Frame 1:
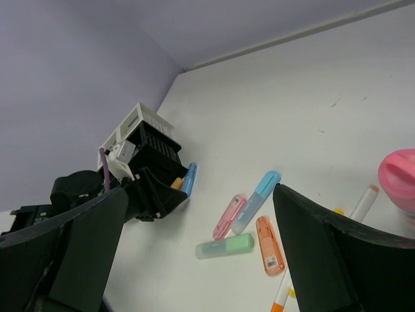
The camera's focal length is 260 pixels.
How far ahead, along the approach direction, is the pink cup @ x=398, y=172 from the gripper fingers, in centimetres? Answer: Approximately 3 centimetres.
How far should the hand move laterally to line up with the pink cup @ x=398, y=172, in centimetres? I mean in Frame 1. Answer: Looks like 15 centimetres to the right.
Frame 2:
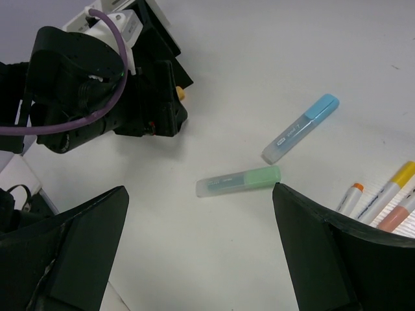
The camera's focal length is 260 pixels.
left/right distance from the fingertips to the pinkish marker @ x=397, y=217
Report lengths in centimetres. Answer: About 19 centimetres to the right.
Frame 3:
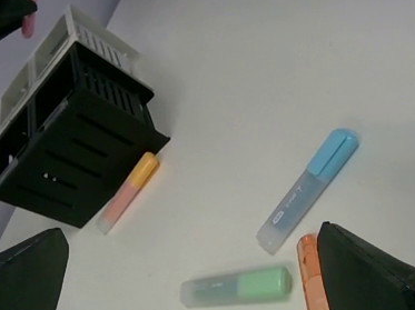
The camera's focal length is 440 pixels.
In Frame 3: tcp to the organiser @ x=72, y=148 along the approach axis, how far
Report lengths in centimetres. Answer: The organiser @ x=72, y=148 is 27 centimetres ahead.
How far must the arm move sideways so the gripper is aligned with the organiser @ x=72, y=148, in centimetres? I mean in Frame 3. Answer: Looks like 15 centimetres to the left.
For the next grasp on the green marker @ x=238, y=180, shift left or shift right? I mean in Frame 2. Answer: Right.
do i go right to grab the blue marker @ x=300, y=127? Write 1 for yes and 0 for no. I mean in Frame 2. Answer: 1
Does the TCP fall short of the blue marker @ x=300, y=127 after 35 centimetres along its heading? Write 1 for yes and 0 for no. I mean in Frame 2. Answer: 0
